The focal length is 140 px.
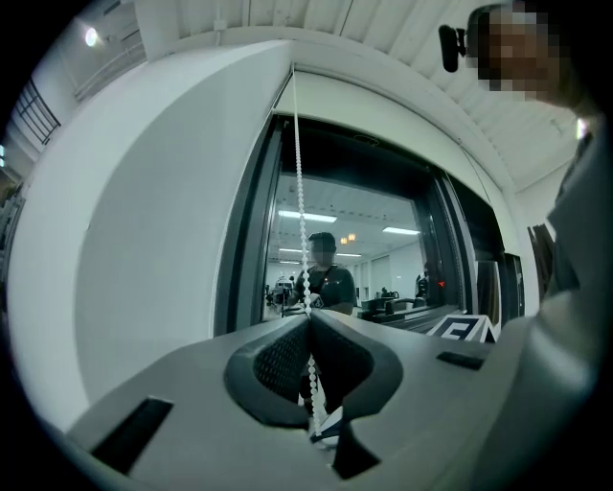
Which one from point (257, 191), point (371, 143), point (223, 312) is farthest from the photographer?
point (371, 143)

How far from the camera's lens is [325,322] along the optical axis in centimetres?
8.8

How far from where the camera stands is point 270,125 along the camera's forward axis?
1.397 feet

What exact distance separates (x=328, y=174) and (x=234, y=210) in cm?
49.5

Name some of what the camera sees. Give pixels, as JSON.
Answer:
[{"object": "white bead chain", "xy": [301, 193]}]

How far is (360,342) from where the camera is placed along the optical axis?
0.195ft

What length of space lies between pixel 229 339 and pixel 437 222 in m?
0.87

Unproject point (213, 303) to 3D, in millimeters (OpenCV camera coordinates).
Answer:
(-175, 110, 231)

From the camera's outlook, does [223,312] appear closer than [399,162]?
Yes

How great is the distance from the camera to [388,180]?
672 millimetres

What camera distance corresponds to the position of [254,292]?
0.963 ft

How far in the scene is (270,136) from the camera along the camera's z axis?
42.5cm

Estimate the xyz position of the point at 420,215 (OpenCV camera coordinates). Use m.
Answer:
(0.621, -0.160, 0.659)

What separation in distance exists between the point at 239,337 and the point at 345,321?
0.207ft

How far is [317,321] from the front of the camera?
9.5 centimetres

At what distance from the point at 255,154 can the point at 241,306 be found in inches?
15.21

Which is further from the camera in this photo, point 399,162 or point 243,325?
point 399,162

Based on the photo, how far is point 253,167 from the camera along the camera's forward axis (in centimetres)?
33.9
